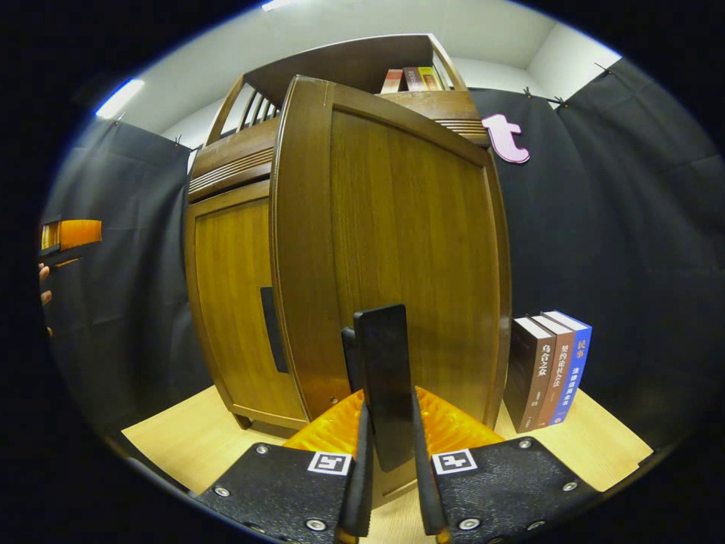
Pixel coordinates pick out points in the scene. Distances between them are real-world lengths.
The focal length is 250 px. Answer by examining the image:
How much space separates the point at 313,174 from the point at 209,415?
0.72m

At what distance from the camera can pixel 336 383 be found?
0.502 feet

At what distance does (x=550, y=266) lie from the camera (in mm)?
665

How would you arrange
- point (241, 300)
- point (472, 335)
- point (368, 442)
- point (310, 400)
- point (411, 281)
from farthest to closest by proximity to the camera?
point (241, 300) > point (472, 335) > point (411, 281) > point (310, 400) > point (368, 442)

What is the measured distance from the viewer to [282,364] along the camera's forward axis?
32.0 centimetres

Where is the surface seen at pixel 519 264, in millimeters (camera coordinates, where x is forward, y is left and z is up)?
(711, -540, 32)

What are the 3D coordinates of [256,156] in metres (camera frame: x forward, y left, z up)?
(0.344, 0.187, 0.224)

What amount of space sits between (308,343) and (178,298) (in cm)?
99.9

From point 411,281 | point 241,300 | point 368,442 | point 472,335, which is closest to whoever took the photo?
point 368,442

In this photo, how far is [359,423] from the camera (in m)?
0.10

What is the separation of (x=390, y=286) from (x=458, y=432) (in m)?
0.12

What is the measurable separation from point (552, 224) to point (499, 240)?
0.65 metres

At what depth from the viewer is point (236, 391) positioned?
39.3 cm

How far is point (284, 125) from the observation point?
128 mm

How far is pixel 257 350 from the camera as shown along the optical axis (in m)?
0.36

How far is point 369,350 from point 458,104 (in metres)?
0.41

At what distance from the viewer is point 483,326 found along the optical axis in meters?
0.27

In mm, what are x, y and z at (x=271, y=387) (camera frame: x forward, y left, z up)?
(366, 168, -230)

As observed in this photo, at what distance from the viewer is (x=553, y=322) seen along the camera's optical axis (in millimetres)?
353

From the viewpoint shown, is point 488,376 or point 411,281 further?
point 488,376

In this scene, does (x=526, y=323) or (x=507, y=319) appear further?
(x=526, y=323)

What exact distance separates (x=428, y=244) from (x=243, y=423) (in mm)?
619

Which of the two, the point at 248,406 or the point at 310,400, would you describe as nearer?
the point at 310,400
